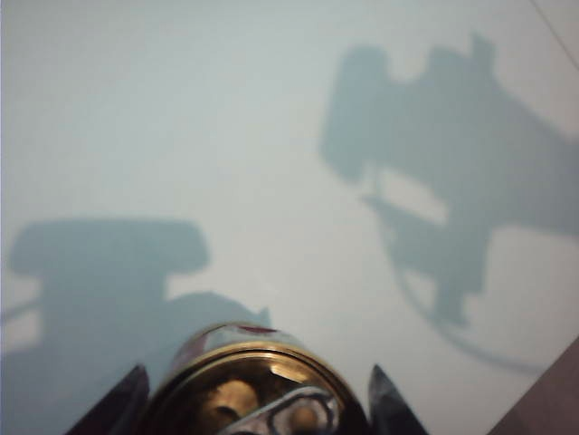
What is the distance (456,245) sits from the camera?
254 mm

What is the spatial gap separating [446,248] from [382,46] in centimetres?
13.8

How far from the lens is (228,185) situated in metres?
0.222

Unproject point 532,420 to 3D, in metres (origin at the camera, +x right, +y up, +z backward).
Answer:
(0.137, -0.117, -0.240)

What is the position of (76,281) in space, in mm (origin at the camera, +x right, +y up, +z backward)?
(-102, -29, -192)

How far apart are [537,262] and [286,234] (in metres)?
0.169

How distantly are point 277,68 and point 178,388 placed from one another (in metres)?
0.201

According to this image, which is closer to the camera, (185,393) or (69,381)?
(185,393)

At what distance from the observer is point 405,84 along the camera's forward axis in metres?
0.270

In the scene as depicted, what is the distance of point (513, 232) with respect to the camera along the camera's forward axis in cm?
26.8

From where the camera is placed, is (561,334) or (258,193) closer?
(258,193)

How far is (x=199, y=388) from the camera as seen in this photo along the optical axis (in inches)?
3.70

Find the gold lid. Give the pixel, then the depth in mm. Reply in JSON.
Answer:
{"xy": [257, 394], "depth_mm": 97}

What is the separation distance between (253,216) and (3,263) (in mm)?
117

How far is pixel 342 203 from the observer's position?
0.238 m

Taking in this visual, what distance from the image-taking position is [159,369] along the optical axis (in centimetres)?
19.3

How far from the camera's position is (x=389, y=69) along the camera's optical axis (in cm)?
26.9
